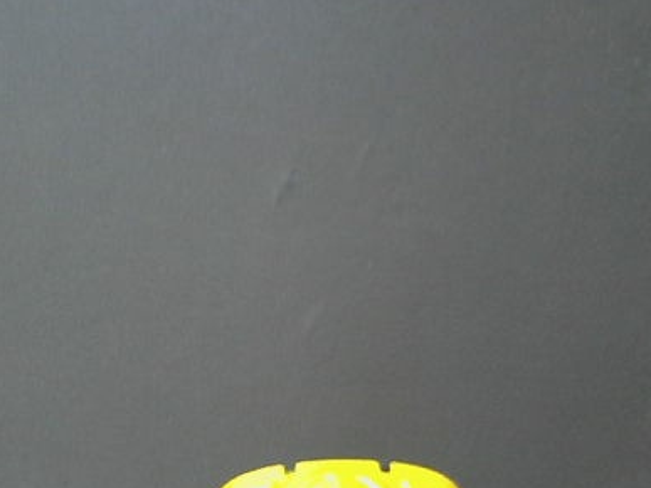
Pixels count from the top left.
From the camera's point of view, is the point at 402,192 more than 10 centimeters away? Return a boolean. true
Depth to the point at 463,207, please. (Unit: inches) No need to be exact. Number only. 7
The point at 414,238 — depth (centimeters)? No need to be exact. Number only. 19
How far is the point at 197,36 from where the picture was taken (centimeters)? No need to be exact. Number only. 19
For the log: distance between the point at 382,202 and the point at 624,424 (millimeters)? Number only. 76
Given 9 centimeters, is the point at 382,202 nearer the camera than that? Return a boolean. false
